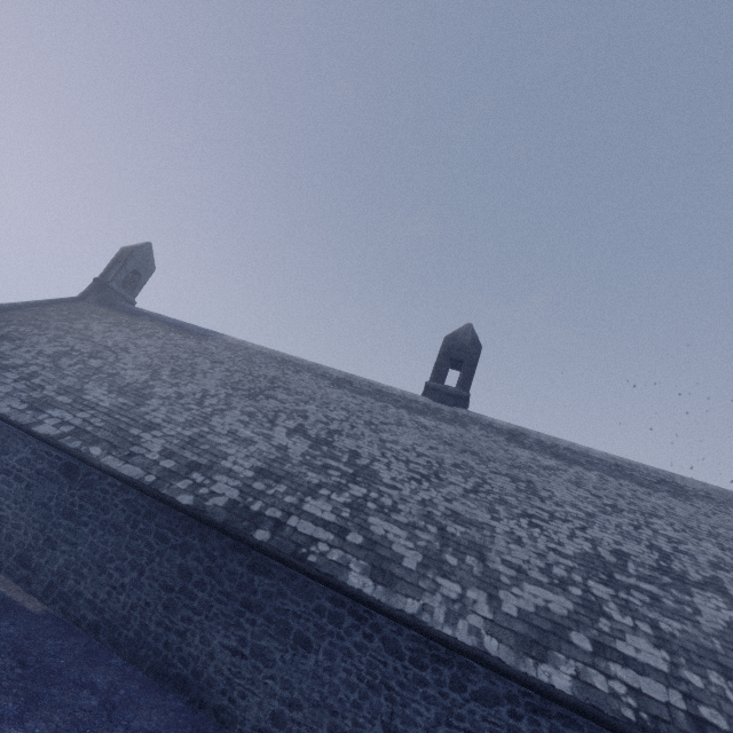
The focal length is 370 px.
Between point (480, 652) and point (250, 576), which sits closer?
point (480, 652)

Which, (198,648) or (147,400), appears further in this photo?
(147,400)

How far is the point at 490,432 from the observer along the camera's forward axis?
44.9 ft

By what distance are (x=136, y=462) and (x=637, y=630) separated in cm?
1128

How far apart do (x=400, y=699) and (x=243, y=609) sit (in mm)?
3235

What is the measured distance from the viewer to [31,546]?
27.5 feet

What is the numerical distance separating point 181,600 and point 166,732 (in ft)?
6.46

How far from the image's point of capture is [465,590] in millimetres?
7172

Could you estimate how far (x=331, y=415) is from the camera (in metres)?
12.8

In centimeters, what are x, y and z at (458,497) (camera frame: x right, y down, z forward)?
(247, 352, 983)

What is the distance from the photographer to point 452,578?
7.38 m

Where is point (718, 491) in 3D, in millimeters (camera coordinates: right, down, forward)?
(11464, 4082, 11930)

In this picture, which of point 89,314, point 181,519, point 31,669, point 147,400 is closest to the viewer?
point 31,669

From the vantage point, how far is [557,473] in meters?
11.8

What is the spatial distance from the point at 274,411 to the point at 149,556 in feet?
17.5

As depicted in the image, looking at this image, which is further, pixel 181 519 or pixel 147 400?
pixel 147 400

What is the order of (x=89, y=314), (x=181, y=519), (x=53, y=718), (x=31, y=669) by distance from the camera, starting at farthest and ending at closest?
(x=89, y=314)
(x=181, y=519)
(x=31, y=669)
(x=53, y=718)

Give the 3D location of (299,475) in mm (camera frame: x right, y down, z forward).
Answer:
(-1727, 2819, 9445)

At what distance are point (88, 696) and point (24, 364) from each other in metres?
11.1

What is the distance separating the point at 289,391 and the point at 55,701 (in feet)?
31.1

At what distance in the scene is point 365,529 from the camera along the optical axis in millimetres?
8164

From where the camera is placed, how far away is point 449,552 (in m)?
8.00

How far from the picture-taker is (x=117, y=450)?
929 centimetres
